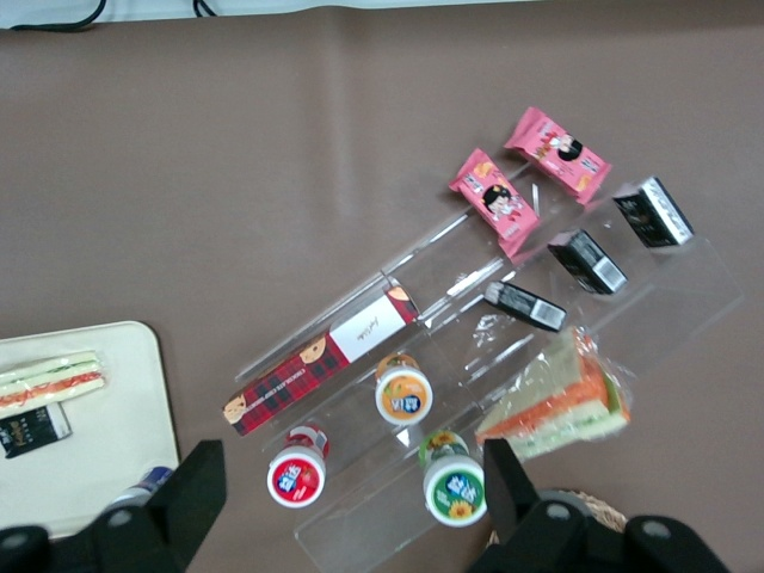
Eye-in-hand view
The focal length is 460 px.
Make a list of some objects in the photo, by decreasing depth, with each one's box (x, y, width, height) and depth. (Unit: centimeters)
- clear plastic tray: [241, 170, 500, 403], 61.0 cm
- white tray: [0, 321, 178, 216], 59.7 cm
- small black box: [0, 402, 72, 56], 56.2 cm
- pink snack packet: [449, 149, 89, 109], 53.7 cm
- pink snack packet: [504, 107, 107, 97], 53.6 cm
- wrapped sandwich: [0, 351, 105, 68], 52.8 cm
- red plaid box: [223, 286, 195, 150], 49.3 cm
- small black box: [614, 177, 80, 71], 47.2 cm
- small black box: [485, 282, 82, 50], 46.7 cm
- small black box: [548, 229, 80, 66], 46.6 cm
- wrapped sandwich: [476, 327, 154, 131], 37.8 cm

